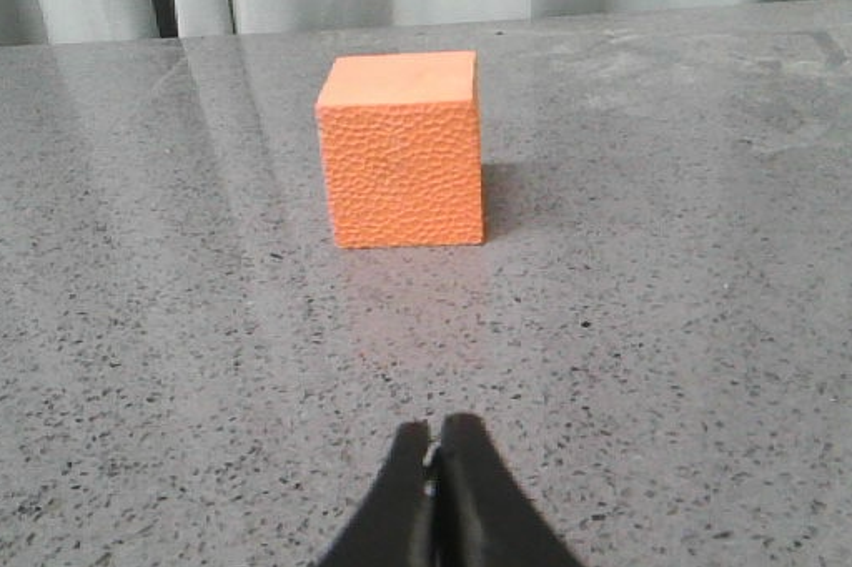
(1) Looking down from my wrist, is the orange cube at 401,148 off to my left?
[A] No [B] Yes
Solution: B
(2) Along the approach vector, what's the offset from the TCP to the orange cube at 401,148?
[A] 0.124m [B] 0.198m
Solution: B
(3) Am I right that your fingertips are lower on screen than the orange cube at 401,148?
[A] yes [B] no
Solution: A
